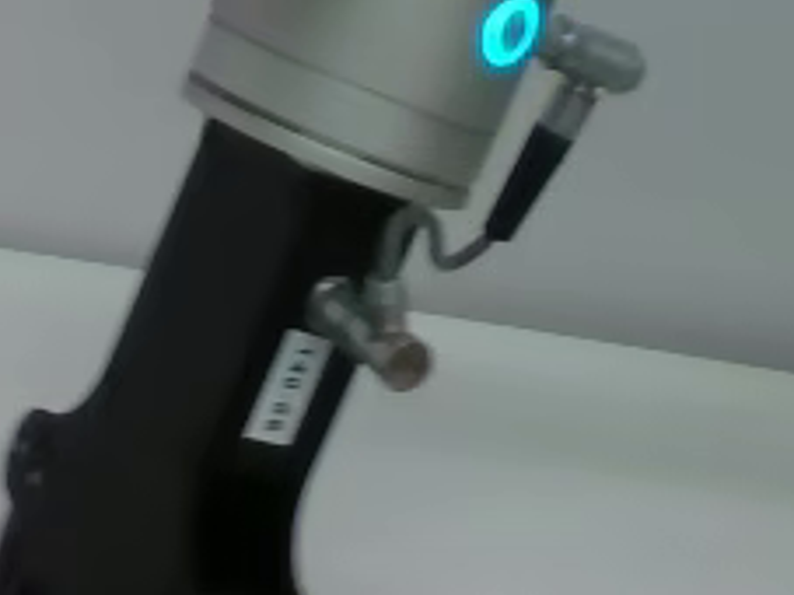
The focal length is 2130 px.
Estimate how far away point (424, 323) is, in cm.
80.6
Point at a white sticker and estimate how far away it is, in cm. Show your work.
Pixel: (274, 421)
Edges: (266, 443), (311, 333)
Size in the image = √((311 - 266)² + (443 - 333)²) = 119 px
Physical size ≈ 2.2 cm
Depth = focal length · physical size / size in the image = 2130 · 2.2 / 119 = 39.4 cm
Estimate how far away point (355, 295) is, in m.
0.38
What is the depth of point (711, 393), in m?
0.76
